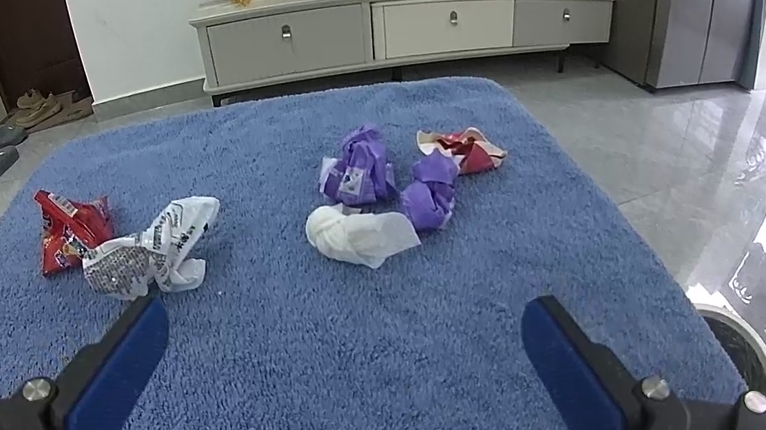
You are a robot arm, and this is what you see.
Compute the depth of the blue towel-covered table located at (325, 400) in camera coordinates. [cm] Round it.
19 centimeters from the camera.
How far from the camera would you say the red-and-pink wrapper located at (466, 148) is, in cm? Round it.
33 centimeters or so.
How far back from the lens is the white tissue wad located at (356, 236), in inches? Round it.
10 inches.
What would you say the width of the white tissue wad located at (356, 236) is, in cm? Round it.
Probably around 3 centimeters.
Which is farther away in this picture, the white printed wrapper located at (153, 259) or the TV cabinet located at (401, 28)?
Probably the TV cabinet.
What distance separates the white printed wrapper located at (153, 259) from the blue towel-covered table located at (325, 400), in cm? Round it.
It's about 13 centimeters.
